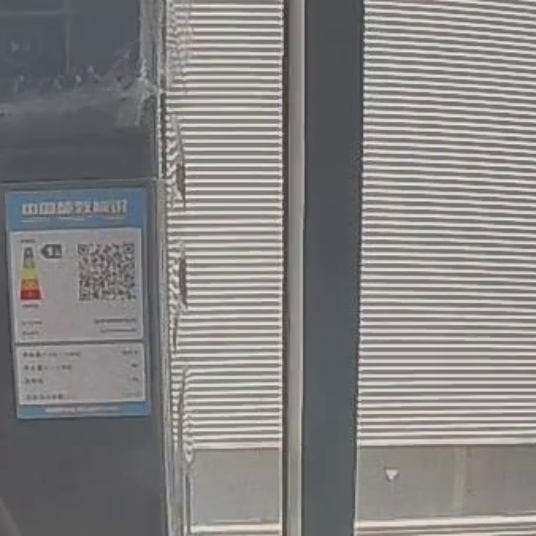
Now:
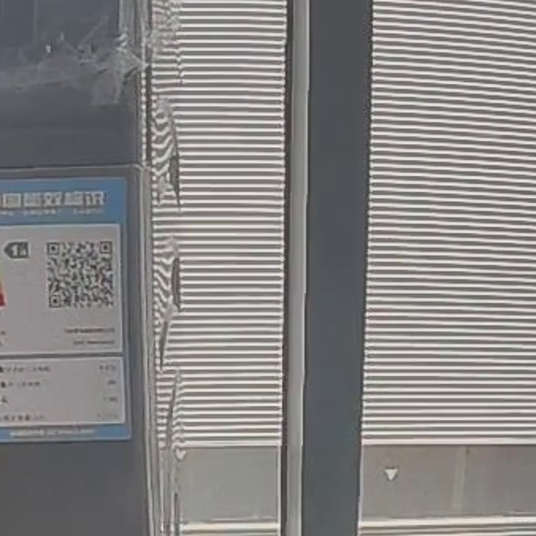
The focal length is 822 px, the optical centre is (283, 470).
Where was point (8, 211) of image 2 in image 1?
[44, 218]
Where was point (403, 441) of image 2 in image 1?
[403, 441]
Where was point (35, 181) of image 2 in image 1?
[68, 192]
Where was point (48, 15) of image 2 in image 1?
[78, 48]
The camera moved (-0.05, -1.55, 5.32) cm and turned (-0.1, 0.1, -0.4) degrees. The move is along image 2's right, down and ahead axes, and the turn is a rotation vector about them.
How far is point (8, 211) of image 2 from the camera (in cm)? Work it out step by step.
Match in image 1: (44, 218)
Lens distortion: too large to triangulate
Estimated depth ≈ 31.4 cm
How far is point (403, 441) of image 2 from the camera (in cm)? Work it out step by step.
Match in image 1: (403, 441)
Lens distortion: small
With the camera's turn undone = (403, 441) rotated by (0.1, -0.1, 0.4) degrees = (402, 440)
Parallax in x = 402 - 403 = -1 px, too small to triangulate
Estimated depth ≈ 104.3 cm
